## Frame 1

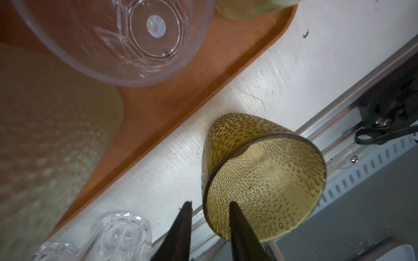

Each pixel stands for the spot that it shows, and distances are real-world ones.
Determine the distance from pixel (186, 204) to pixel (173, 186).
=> about 8.3 cm
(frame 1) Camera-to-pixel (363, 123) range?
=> about 17.5 cm
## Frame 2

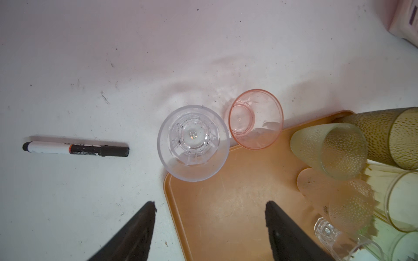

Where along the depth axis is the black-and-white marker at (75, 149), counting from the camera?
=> about 22.2 cm
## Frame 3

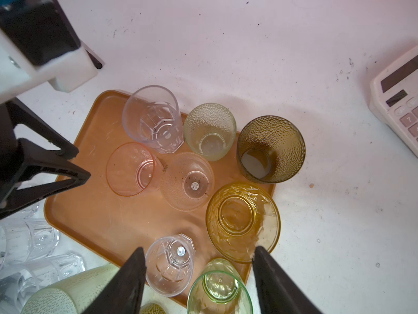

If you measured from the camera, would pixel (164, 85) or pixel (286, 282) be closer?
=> pixel (286, 282)
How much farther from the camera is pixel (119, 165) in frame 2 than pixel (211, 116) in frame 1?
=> 10.1 cm
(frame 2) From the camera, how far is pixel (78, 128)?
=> about 23.5 cm
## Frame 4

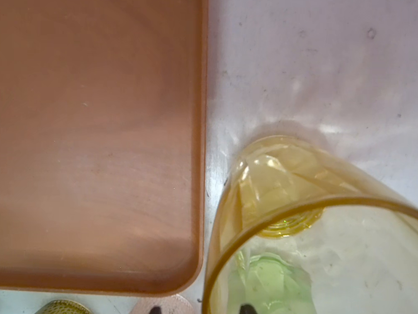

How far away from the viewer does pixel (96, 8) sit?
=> about 13.7 cm
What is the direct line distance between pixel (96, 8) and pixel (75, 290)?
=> about 17.2 cm
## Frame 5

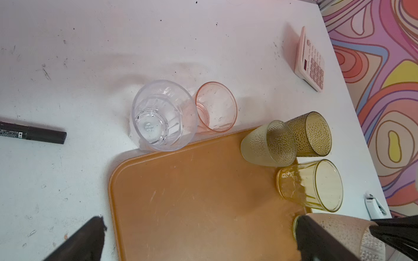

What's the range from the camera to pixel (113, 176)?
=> about 26.8 cm
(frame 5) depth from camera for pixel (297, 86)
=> about 53.4 cm
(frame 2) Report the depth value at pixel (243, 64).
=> about 25.6 cm
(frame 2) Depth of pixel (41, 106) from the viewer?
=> about 22.7 cm
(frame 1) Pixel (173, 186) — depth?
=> about 16.5 cm
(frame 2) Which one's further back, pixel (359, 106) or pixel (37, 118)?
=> pixel (359, 106)
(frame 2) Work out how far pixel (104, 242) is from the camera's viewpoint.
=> about 25.2 cm
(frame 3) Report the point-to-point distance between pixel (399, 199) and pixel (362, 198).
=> about 4.8 cm
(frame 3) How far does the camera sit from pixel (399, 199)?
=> about 28.1 cm
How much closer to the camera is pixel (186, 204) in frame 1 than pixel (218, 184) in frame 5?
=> 26.6 cm
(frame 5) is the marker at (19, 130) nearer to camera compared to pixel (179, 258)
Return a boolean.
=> true
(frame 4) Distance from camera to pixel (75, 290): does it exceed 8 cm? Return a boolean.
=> true
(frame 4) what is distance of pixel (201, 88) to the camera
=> about 15.0 cm
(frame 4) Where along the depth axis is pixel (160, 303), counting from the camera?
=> about 19.0 cm
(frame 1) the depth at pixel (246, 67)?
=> about 12.3 cm
